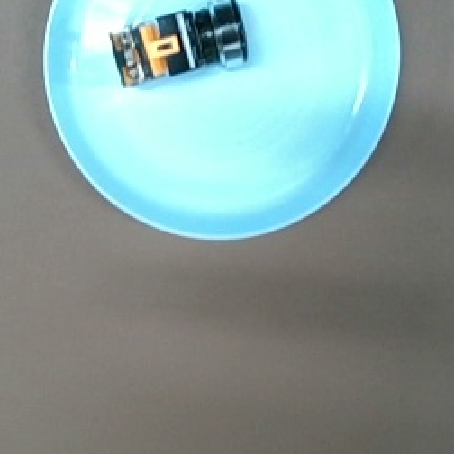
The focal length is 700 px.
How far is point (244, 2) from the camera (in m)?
0.370
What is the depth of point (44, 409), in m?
0.431
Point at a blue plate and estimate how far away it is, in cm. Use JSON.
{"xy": [209, 154], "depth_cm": 38.9}
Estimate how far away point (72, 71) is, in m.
0.377
